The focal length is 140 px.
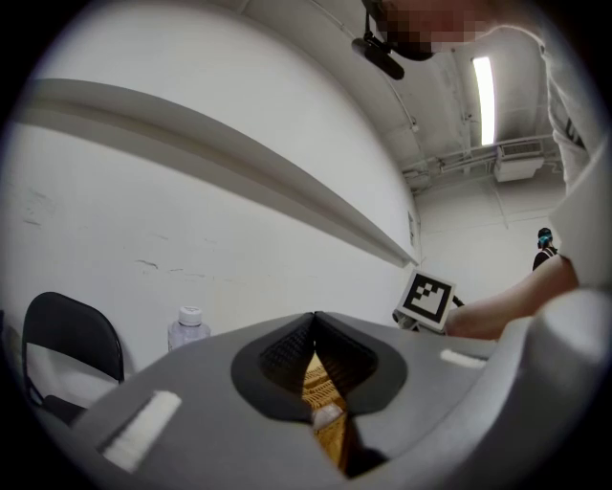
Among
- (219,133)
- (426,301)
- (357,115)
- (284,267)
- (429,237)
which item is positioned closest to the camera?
(426,301)

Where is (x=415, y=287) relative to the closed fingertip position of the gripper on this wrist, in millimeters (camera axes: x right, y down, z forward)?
(132, 4, 49)

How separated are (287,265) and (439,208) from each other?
10.756 ft

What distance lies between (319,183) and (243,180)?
1.132ft

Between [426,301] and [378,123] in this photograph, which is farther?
[378,123]

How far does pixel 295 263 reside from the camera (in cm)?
69.4

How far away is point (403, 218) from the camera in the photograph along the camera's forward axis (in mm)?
1665

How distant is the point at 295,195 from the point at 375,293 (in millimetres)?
1123

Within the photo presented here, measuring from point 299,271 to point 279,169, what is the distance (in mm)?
486

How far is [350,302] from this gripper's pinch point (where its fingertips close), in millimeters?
976

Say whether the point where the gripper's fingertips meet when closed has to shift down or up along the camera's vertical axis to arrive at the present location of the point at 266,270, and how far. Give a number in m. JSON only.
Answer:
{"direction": "down", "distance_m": 0.058}

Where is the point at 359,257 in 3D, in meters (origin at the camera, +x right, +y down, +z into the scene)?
(0.402, 0.110, 1.104)

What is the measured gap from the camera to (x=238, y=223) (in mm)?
538

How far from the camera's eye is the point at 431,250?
7.344 ft

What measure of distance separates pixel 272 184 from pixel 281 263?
384mm

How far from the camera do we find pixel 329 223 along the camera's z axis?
0.907 metres

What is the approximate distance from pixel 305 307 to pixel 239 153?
77.4 cm

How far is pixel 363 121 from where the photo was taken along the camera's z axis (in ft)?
4.242

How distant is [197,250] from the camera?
427mm

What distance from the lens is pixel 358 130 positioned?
3.588ft

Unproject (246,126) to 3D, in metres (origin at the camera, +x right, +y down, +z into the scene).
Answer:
(-0.225, -0.426, 0.413)

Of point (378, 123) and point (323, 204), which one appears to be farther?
point (378, 123)

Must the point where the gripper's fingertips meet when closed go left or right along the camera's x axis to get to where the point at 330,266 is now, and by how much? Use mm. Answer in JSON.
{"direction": "right", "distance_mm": 126}

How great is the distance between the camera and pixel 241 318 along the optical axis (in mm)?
492

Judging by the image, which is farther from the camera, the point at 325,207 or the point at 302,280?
the point at 325,207

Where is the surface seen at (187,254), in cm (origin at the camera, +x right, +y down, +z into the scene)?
(-40.7, 3.4, 40.4)

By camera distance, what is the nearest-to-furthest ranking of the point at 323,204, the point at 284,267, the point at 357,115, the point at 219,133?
1. the point at 219,133
2. the point at 284,267
3. the point at 323,204
4. the point at 357,115
